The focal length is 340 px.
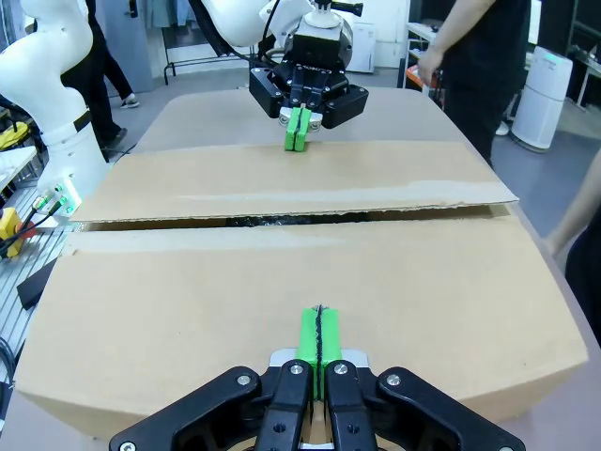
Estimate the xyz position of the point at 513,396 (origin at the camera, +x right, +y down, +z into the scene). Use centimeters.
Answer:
(12.0, 9.2, 15.0)

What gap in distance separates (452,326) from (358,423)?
10.2cm

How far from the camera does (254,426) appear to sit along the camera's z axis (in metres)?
0.09

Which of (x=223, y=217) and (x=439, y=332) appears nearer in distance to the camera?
(x=439, y=332)

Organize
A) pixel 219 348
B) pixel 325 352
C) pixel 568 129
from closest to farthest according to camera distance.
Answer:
pixel 325 352
pixel 219 348
pixel 568 129

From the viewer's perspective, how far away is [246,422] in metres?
0.09

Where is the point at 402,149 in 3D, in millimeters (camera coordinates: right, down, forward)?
(92, -77, 296)

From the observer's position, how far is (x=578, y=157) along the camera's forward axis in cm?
234.0

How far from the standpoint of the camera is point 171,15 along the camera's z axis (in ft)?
9.64

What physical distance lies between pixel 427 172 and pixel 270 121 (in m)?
0.38

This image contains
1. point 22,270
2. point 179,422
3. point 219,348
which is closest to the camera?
point 179,422

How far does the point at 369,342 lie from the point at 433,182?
0.15 m

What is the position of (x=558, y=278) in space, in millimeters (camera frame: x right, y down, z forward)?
(299, 52, 312)

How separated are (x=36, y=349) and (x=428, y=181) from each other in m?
0.29

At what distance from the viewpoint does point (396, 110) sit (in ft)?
2.06

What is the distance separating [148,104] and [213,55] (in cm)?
109.8

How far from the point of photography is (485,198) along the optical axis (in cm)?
23.3

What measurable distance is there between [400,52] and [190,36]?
2455 millimetres

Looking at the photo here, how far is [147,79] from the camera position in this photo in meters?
3.23

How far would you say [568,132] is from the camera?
2.73m

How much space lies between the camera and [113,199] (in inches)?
9.48

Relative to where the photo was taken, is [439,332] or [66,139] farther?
[66,139]

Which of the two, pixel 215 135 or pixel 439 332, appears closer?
pixel 439 332
